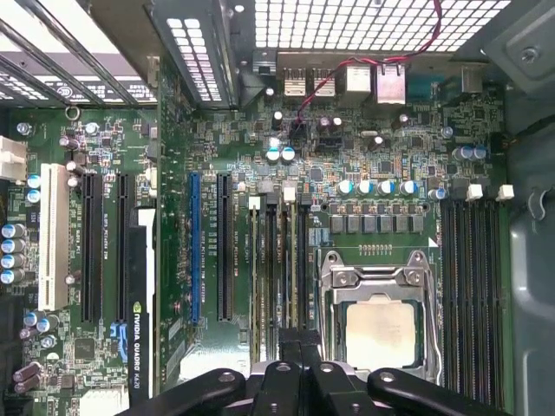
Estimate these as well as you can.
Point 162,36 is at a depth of 0.135 m.
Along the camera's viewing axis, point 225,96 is 0.200 m out.
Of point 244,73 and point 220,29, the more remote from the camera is point 244,73.
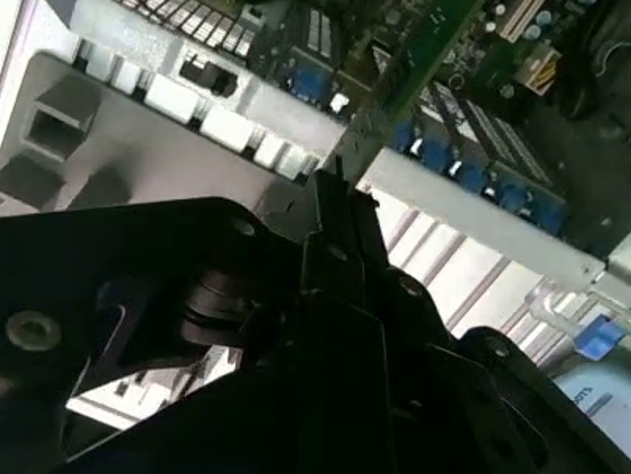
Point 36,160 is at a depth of 0.412 m.
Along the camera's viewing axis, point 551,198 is 0.284 m out.
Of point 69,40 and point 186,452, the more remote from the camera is point 69,40.
